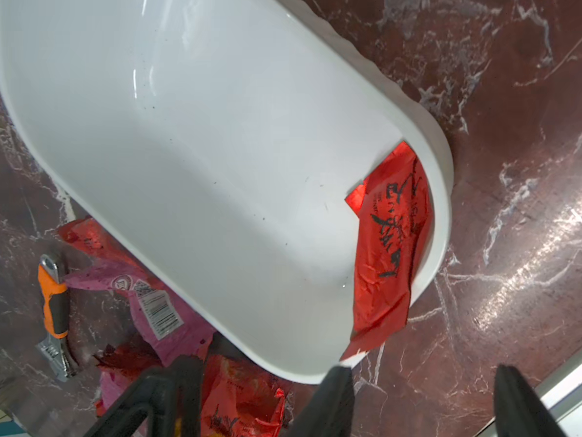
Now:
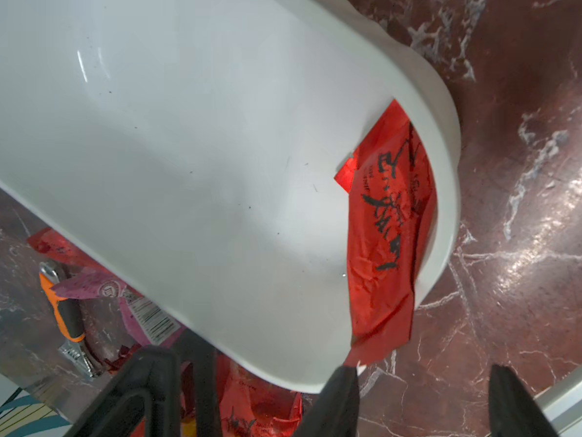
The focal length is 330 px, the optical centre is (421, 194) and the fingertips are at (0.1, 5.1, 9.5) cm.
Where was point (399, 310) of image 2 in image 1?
[397, 306]
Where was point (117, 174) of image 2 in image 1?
[153, 178]
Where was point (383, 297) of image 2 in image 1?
[383, 297]
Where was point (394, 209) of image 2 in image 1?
[396, 228]
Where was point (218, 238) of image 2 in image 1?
[234, 243]
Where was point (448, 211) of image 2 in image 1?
[441, 234]
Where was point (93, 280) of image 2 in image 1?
[106, 273]
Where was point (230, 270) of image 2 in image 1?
[242, 272]
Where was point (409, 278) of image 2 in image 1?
[407, 282]
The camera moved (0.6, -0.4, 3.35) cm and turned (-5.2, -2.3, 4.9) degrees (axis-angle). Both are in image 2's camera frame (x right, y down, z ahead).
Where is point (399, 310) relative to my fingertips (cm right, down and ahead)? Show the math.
Match in image 1: (397, 306)
Lens distortion: small
With the camera's turn undone = (397, 306) rotated by (5.2, 2.3, -4.9) degrees = (419, 274)
Parallax in y = 274 − 310 = -36 px
Pixels from centre = 274 − 194 = 80 px
Depth = (focal length × move down − pixels from centre × move ahead) ÷ parallax = (330 × (-0.4) − 80 × 3.35) ÷ (-36) = (-132 − 268) ÷ (-36) = -400 ÷ (-36) = 11.1 cm
Right of the camera ≈ -0.7 cm
Down from the camera ≈ 3.6 cm
From the fingertips = (right, down, depth) − fingertips = (-0.7, 3.6, 11.1) − (0.1, 5.1, 9.5) = (-0.8, -1.5, 1.6) cm
Would the fingertips close on that exact spot? no
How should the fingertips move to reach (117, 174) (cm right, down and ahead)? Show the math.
Match in image 1: (153, 178)
Lens distortion: small
With the camera's turn undone = (153, 178) rotated by (5.2, 2.3, -4.9) degrees = (171, 171)
Parallax in x = 171 − 117 = 54 px
Pixels from centre = 171 − 421 = -250 px
Depth = (focal length × move right − pixels from centre × move ahead) ÷ parallax = (330 × 0.6 − (-250) × 3.35) ÷ 54 = (198 − (-837.5)) ÷ 54 = 1035.5 ÷ 54 = 19.2 cm
Right of the camera = (x − centre x) × depth ÷ focal length = (117 − 421) × 19.2 ÷ 330 = -17.7 cm
Down from the camera = (y − centre y) × depth ÷ focal length = (174 − 194) × 19.2 ÷ 330 = -1.2 cm
From the fingertips = (right, down, depth) − fingertips = (-17.7, -1.2, 19.2) − (0.1, 5.1, 9.5) = (-17.8, -6.3, 9.7) cm
Would the fingertips close on that exact spot? no
